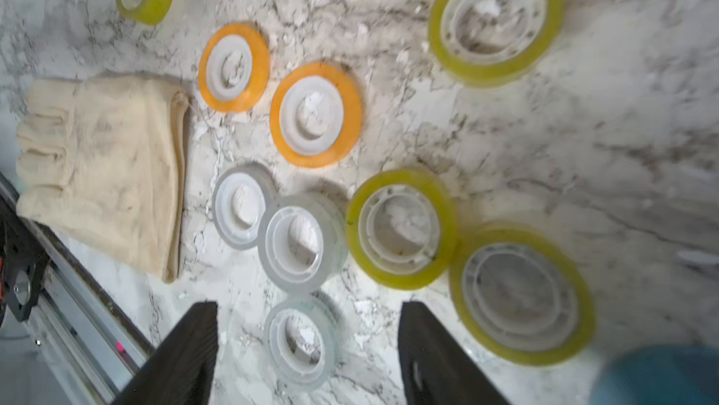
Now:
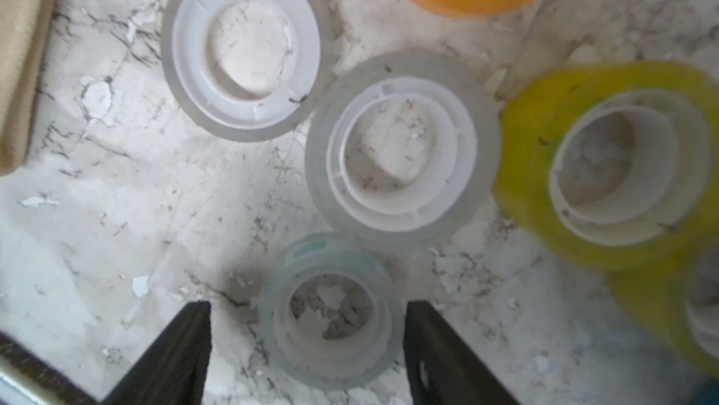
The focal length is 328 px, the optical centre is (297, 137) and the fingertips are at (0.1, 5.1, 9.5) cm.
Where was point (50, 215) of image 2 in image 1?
[187, 302]
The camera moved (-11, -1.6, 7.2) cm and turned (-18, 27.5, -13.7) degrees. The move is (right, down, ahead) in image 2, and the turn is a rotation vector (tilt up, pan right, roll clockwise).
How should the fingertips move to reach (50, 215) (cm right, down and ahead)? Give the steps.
Match in image 1: (187, 302)
Lens distortion: small
Corrected for the turn = (187, 302) rotated by (18, -27.5, 13.7) degrees = (-53, 164)
Parallax in x = -53 - 50 = -103 px
Pixels from centre = -53 - 297 = -350 px
Depth = (focal length * move right - pixels from centre * move ahead) / parallax = (328 * (-11) - (-350) * 7.2) / (-103) = (-3608 - (-2520)) / (-103) = -1088 / (-103) = 10.6 cm
Right of the camera = (x - centre x) * depth / focal length = (50 - 297) * 10.6 / 328 = -8.0 cm
Down from the camera = (y - centre y) * depth / focal length = (215 - 137) * 10.6 / 328 = 2.5 cm
From the fingertips = (right, down, depth) - fingertips = (-8.0, 2.5, 10.6) - (0.1, 5.1, 9.5) = (-8.1, -2.6, 1.1) cm
Between the fingers? no
